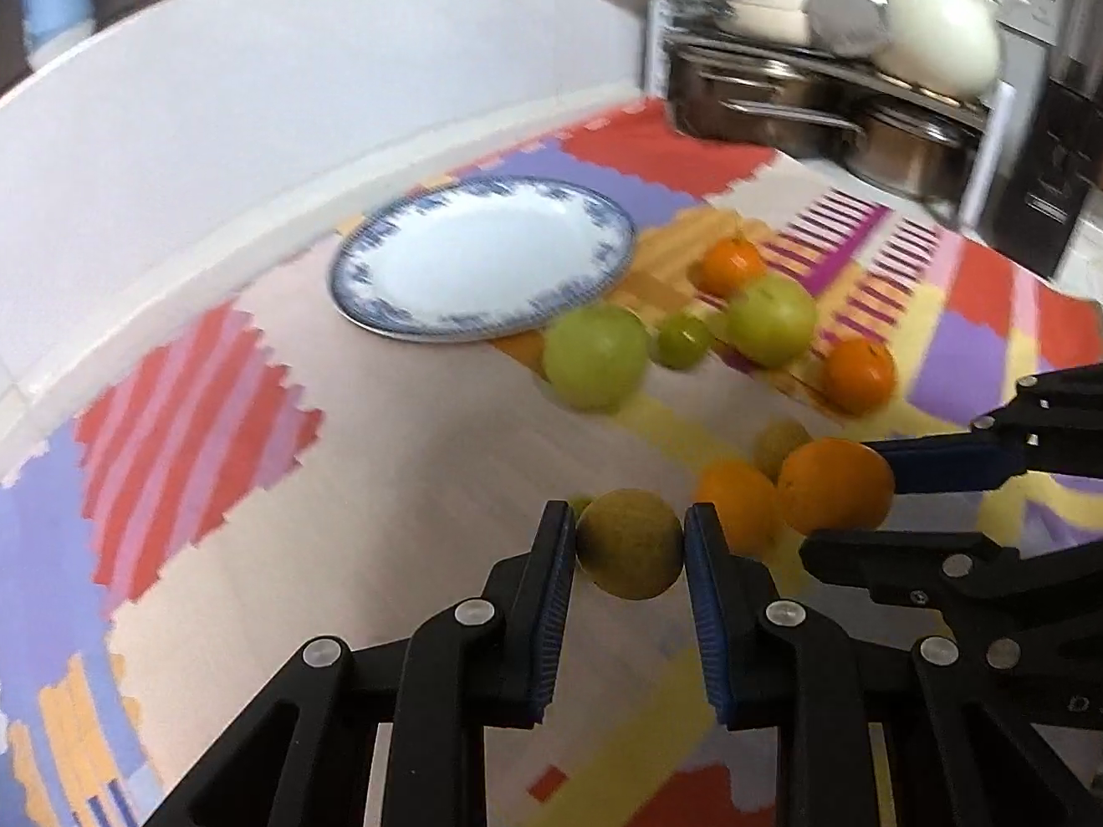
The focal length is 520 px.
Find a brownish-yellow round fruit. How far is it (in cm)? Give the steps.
Position in the image: (627, 545)
Endpoints: (629, 489), (629, 599)
Span in pixels = 599 - 489 = 110 px
Actual span ≈ 2.7 cm
Distance = focal length × actual span / span in pixels = 520 × 2.7 / 110 = 12.8 cm
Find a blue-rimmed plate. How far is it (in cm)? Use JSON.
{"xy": [478, 258], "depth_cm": 34.5}
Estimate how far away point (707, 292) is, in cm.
32.5
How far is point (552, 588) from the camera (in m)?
0.091
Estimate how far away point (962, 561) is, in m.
0.096
